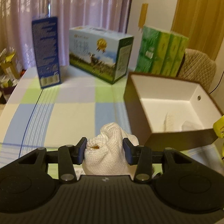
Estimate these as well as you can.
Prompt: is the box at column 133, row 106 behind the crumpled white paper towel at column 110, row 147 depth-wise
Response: yep

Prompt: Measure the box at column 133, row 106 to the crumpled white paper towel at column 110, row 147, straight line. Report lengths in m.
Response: 0.261 meters

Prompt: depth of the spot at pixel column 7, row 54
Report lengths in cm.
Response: 74.8 centimeters

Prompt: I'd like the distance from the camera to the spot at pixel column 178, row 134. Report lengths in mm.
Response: 262 millimeters

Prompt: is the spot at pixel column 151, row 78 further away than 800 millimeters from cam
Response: nope

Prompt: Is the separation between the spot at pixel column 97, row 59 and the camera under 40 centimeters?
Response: nope

